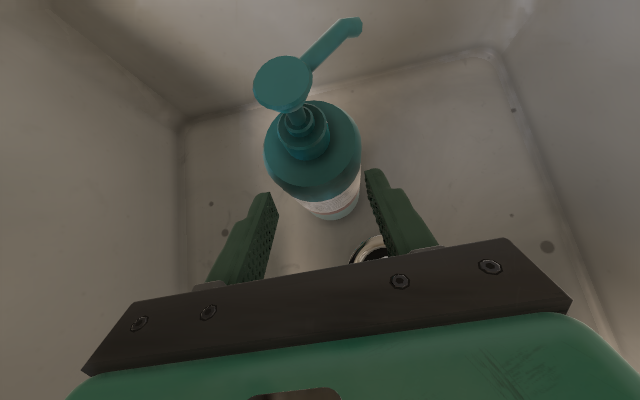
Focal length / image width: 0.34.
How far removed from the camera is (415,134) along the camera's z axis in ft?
0.95

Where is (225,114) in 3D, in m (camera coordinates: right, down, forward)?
(-0.135, -0.122, 0.335)

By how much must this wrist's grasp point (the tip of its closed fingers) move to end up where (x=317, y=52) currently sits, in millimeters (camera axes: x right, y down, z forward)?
(-1, -58, -55)

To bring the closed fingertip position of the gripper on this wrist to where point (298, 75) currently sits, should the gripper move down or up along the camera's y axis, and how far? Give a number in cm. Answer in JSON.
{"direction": "up", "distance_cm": 4.7}

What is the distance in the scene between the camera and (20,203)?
168 mm

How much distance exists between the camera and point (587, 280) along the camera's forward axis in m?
0.23

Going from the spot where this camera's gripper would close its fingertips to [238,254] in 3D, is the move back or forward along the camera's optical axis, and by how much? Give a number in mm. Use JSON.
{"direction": "back", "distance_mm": 51}

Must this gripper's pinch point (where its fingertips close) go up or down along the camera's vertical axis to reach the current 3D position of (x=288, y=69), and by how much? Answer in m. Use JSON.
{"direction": "up", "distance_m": 0.050}

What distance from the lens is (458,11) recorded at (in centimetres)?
24.7

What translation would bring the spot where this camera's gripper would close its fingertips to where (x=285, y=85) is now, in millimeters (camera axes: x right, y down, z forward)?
(-14, -43, -57)

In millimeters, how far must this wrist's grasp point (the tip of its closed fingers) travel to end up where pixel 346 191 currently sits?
30

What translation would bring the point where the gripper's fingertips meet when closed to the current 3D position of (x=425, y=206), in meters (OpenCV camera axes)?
(0.121, 0.011, 0.117)

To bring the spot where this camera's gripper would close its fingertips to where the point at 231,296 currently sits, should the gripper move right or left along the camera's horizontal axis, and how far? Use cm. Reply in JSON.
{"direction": "left", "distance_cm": 2.4}

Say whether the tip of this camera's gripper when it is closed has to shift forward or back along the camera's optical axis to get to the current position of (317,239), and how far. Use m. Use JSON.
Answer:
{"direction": "forward", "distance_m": 0.127}

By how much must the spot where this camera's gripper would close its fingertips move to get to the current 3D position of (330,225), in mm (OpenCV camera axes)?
(13, 34, 128)

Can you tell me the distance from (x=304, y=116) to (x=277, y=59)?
29mm

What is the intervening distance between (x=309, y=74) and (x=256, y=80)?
0.02m

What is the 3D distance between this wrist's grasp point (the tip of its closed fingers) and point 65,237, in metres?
0.21

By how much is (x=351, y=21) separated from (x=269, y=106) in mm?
51

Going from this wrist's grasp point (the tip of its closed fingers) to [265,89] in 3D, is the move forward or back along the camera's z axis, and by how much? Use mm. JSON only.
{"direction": "back", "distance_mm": 56}
